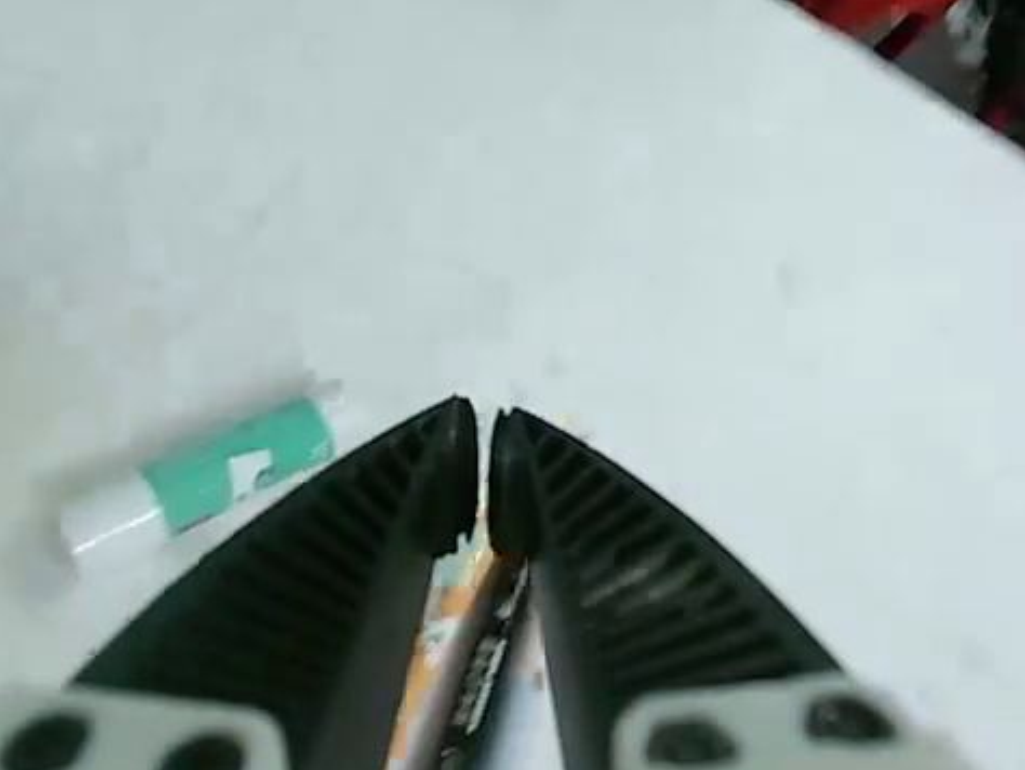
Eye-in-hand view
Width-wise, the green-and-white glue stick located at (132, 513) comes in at 2 centimetres.
